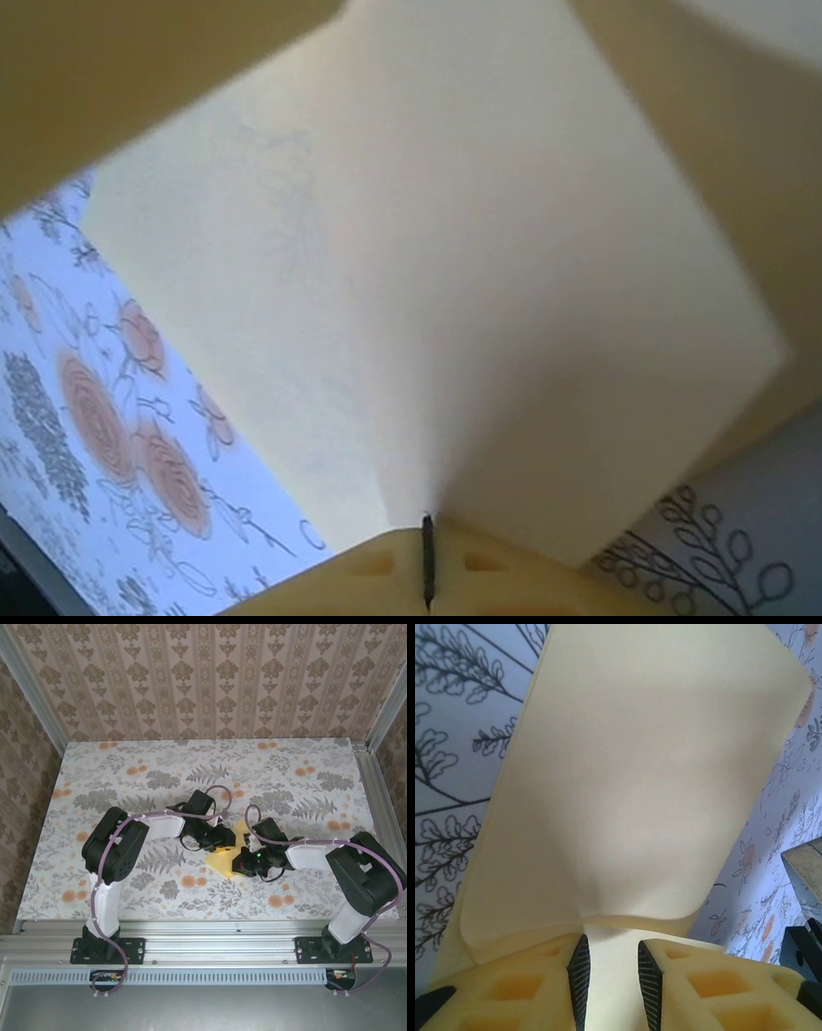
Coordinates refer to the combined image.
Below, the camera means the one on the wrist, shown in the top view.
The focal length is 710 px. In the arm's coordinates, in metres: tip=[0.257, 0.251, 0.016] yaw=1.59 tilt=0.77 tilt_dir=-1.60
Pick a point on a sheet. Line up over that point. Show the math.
Sheet: at (523, 332)
Where the gripper would land: (455, 541)
Offset right in the picture ≈ 0.011 m
Offset up in the picture ≈ 0.036 m
Picture right, in the arm's axes = (cos(yaw), sin(yaw)) = (cos(1.59), sin(1.59)) = (-0.019, 1.000)
Picture up, in the arm's axes = (-sin(yaw), cos(yaw)) = (-1.000, -0.019)
Move = offset right * picture right + offset up * picture up = 0.011 * (-0.019, 1.000) + 0.036 * (-1.000, -0.019) = (-0.036, 0.010) m
New position = tip + move = (0.257, 0.251) + (-0.036, 0.010) = (0.221, 0.261) m
Distance to move = sqrt((-0.036)^2 + 0.010^2) = 0.037 m
Already lined up (within 0.02 m)? 0.037 >= 0.02, so no
